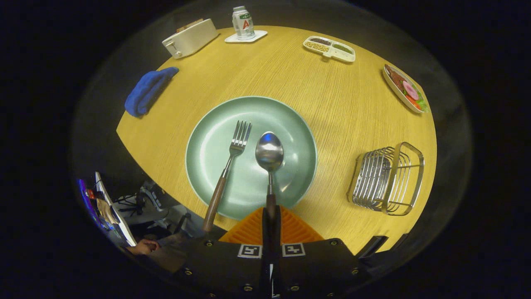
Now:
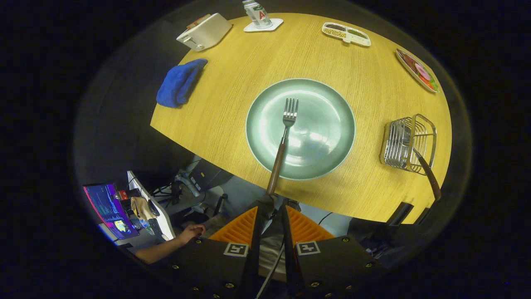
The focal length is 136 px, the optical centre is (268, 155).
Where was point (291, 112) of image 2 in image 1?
[240, 139]
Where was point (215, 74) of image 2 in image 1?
[179, 86]
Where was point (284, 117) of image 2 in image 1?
[232, 144]
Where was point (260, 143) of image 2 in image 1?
[201, 172]
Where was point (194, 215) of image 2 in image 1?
[157, 229]
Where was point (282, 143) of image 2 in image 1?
[222, 176]
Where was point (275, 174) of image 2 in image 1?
[211, 211]
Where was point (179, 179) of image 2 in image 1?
[144, 191]
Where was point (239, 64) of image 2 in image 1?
[203, 77]
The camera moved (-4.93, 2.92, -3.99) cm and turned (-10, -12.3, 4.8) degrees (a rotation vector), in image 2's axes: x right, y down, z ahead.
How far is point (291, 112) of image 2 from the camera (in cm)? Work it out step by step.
Match in image 1: (240, 139)
Lens distortion: too large to triangulate
Depth ≈ 26.1 cm
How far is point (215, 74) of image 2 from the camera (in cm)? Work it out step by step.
Match in image 1: (179, 86)
Lens distortion: too large to triangulate
Depth ≈ 31.9 cm
